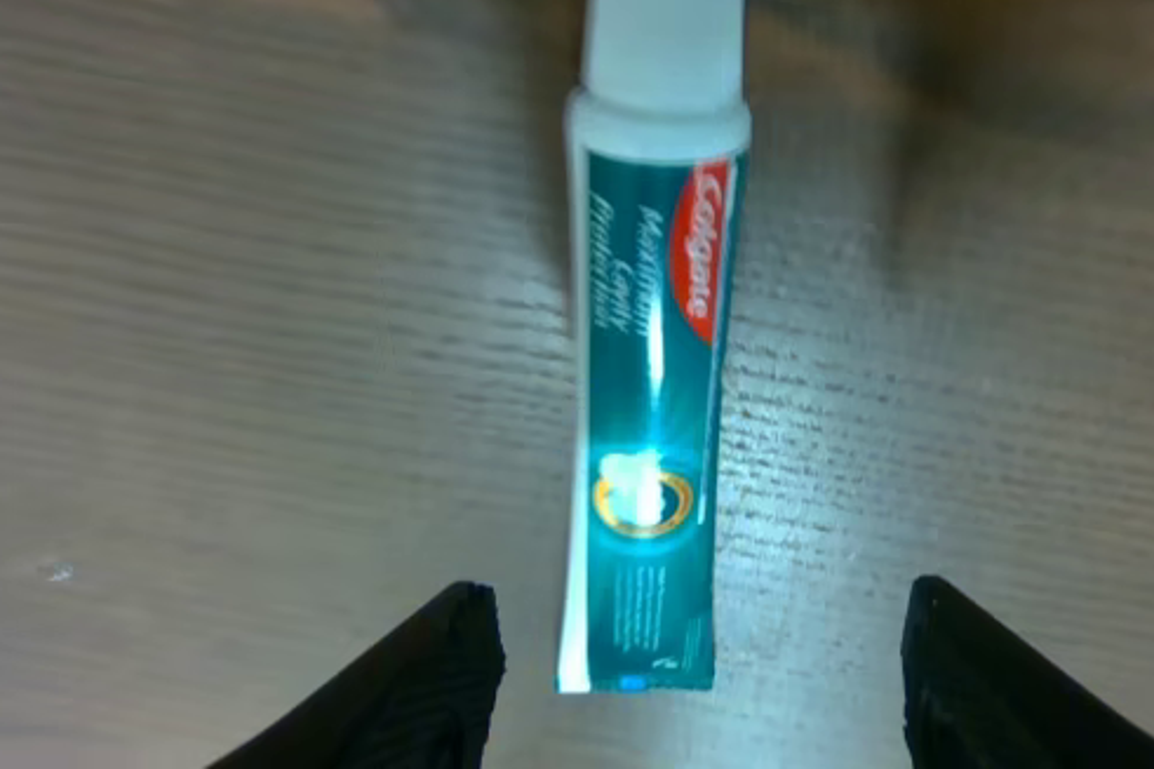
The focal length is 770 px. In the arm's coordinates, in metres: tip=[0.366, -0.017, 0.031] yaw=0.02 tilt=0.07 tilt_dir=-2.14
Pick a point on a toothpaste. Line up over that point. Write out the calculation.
Toothpaste: at (654, 396)
Going straight down, the gripper lands at: (679, 495)
Gap right in the image ≈ -0.004 m
Gap up in the image ≈ 0.020 m
Image right, in the arm's axes = (cos(yaw), sin(yaw)) = (cos(0.02), sin(0.02)) = (1.000, 0.020)
Image up, in the arm's axes = (-sin(yaw), cos(yaw)) = (-0.020, 1.000)
Move = gap right × image right + gap up × image up = -0.004 × (1.000, 0.020) + 0.020 × (-0.020, 1.000) = (-0.004, 0.020) m
Goal = tip + move = (0.366, -0.017) + (-0.004, 0.020) = (0.362, 0.003) m
Distance to move = √((-0.004)² + 0.020²) = 0.02040 m
Already lined up (within 0.02 m)? 0.02040 ≥ 0.02, so no
